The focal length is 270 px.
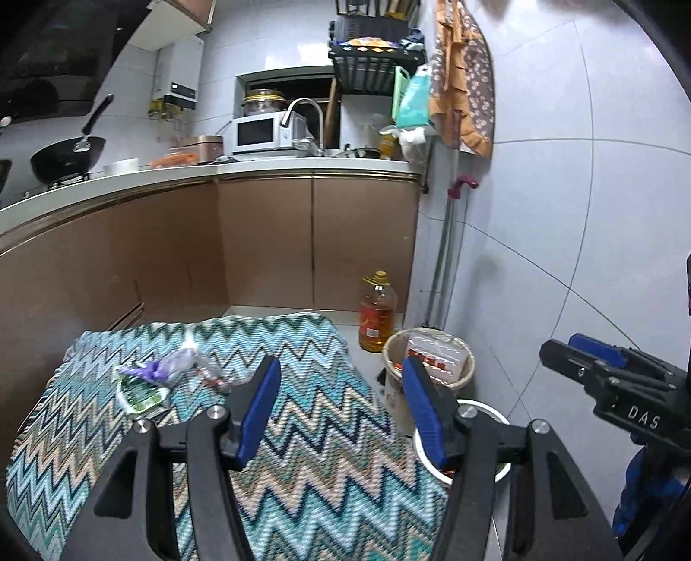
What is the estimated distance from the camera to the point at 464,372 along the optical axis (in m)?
0.669

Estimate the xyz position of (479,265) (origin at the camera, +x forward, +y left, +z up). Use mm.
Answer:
(797, -455, 84)

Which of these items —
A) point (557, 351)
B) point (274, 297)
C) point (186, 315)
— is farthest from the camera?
point (274, 297)

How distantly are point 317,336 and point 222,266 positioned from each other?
92.5cm

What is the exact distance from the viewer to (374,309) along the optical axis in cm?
108.5

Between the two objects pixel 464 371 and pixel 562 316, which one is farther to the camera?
pixel 464 371

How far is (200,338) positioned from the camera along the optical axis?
1.438 feet

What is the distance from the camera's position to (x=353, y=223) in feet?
3.634

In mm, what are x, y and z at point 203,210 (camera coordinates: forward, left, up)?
(963, 580, 334)

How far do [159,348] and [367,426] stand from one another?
0.389m

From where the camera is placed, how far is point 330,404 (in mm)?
330

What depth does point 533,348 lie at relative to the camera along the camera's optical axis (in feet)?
1.595

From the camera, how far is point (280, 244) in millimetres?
1163

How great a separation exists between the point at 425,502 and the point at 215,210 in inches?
48.73

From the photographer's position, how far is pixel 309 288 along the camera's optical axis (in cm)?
125.1

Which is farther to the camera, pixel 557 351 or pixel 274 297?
pixel 274 297

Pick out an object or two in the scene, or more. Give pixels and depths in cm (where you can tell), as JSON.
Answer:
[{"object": "green-and-white packet", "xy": [142, 395], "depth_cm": 27.1}, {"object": "wok", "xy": [67, 157]}, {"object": "small clear wrapper", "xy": [211, 376]}, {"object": "zigzag cloth", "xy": [302, 410], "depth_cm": 31.7}, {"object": "purple wrapper", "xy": [161, 367], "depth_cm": 31.0}, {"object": "microwave", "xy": [261, 134], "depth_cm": 138.8}]

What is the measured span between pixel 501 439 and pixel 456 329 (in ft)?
3.294
